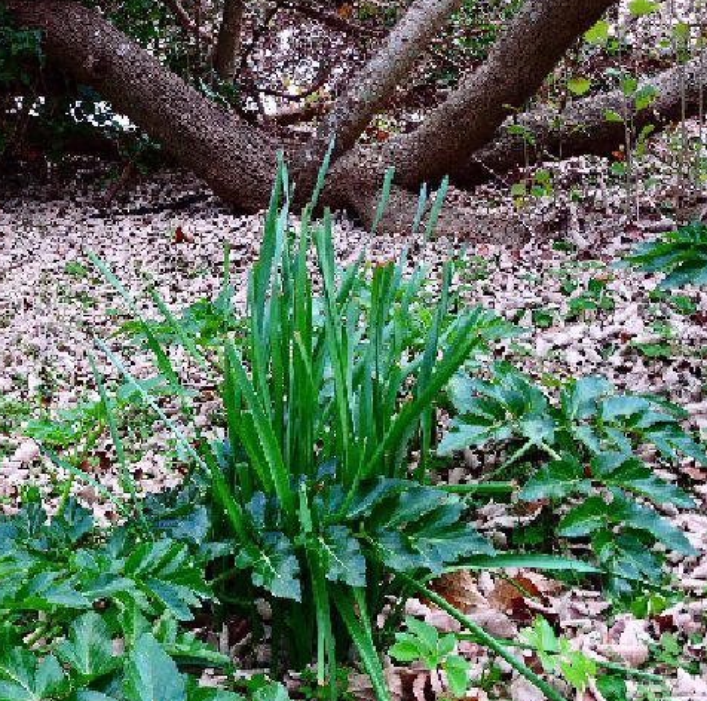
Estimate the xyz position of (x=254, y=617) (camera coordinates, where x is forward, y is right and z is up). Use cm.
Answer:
(162, -17, -45)

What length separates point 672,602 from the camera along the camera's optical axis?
5.49ft

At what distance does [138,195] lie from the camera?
512 centimetres

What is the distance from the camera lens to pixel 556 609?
170cm

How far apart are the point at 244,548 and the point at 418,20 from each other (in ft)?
10.8

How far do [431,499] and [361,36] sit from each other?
4.99m

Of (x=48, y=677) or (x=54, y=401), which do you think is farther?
(x=54, y=401)

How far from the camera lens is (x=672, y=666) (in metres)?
1.54

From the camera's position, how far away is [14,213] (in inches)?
194

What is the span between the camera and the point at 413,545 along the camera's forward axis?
1483mm

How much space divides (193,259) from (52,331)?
2.64 ft

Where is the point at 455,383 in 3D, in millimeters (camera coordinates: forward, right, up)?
(1964, 208, -68)

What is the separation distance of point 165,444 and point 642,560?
134cm

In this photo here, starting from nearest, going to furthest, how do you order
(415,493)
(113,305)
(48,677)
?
(48,677)
(415,493)
(113,305)

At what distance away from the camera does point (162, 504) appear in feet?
5.73

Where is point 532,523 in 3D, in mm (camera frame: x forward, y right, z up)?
(1926, 358, -346)

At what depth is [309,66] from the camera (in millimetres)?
6349

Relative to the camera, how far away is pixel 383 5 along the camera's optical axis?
242 inches

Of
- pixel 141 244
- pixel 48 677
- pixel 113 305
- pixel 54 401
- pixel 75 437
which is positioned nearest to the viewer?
pixel 48 677

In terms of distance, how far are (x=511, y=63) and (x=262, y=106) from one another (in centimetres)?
220

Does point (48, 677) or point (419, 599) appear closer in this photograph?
point (48, 677)

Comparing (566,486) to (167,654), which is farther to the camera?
(566,486)

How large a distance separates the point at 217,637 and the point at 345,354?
544 millimetres
